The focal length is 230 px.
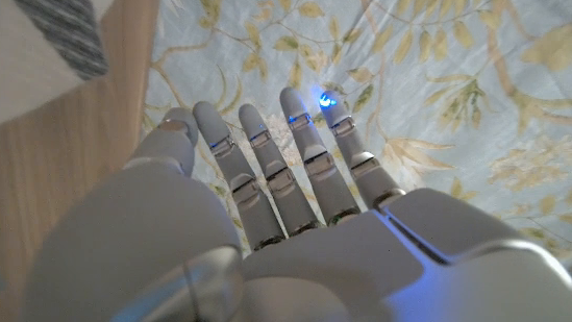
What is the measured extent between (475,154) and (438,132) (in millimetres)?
57

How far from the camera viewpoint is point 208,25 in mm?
337

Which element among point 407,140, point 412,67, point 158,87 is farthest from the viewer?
point 158,87

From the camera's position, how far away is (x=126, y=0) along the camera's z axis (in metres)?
0.29

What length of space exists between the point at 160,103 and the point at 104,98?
9.1cm

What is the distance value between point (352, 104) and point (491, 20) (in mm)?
157

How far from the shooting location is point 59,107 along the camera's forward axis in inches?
11.16

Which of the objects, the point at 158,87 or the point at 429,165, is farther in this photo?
the point at 158,87

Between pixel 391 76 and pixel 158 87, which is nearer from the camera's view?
pixel 391 76

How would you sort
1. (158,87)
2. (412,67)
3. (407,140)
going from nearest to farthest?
(412,67) → (407,140) → (158,87)

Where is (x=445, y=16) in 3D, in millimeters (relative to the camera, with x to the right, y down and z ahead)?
(171, -142, 256)

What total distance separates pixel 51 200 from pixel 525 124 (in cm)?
64.6

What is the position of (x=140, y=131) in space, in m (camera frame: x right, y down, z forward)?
(-0.288, -0.052, 0.464)

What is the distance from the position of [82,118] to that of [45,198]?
124 millimetres

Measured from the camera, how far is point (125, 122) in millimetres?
407

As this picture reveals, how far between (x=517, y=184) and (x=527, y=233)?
88 millimetres

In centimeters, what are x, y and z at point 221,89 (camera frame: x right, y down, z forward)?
(-10.3, -10.4, 37.7)

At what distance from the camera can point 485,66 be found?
26.5cm

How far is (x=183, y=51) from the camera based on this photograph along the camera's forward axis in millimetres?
366

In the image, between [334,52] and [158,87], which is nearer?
[334,52]

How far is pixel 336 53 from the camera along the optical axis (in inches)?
12.00

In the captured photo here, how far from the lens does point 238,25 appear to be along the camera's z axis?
1.065 ft

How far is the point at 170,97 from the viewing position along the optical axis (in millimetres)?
412
